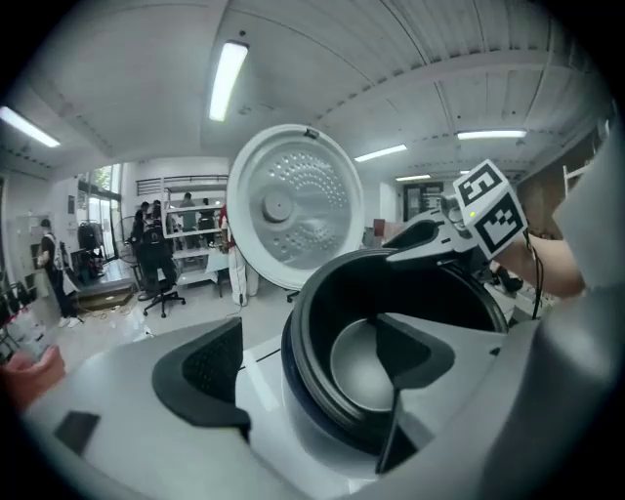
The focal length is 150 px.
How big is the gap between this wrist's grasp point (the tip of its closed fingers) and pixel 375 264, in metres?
0.13

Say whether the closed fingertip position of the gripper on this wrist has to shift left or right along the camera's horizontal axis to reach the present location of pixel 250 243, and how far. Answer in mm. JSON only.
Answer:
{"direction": "left", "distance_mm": 85}

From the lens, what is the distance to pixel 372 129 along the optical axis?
2.43 metres

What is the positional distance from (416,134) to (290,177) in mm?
3862

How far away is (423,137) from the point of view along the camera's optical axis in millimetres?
2352

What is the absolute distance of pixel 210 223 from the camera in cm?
244.1

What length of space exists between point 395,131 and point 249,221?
146.53 inches

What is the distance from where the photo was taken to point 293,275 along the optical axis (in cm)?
22.0

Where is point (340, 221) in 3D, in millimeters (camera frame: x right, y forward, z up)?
(58, 292, 51)

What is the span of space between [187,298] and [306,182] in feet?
9.01

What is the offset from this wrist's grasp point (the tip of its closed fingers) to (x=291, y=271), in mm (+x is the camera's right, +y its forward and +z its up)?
(-39, 109, 15)

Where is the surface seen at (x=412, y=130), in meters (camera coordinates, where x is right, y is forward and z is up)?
(2.068, 2.199, 2.387)

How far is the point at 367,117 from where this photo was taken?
6.711 feet

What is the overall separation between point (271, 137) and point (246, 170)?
0.06 m

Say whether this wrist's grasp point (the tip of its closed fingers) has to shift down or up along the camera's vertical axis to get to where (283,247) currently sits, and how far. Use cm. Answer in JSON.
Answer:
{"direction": "up", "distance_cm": 5.2}

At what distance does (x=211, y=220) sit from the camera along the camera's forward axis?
96.71 inches

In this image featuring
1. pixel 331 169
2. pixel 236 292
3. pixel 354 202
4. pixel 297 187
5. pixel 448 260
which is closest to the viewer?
pixel 448 260

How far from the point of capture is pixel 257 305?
193.9cm

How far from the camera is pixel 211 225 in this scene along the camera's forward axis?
2.45m

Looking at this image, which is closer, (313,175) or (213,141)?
(313,175)

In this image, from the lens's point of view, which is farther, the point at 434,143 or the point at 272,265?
the point at 434,143

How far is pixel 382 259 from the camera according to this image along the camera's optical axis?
0.662 ft

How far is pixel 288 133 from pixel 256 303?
2.20 meters

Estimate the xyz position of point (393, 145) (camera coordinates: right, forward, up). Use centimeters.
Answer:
(203.1, 298.2, 254.0)

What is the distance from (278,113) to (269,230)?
2844mm

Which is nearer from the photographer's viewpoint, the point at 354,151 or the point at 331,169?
the point at 331,169

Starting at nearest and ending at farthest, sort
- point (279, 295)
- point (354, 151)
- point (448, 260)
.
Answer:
point (448, 260)
point (279, 295)
point (354, 151)
